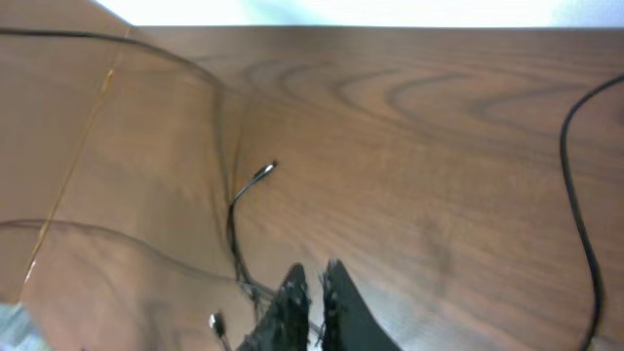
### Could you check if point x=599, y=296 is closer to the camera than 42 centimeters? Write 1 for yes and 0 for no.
1

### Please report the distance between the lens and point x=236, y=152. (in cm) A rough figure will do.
55 centimeters

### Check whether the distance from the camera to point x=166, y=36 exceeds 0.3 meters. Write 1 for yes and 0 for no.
1

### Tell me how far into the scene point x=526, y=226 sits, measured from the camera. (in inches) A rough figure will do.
13 inches

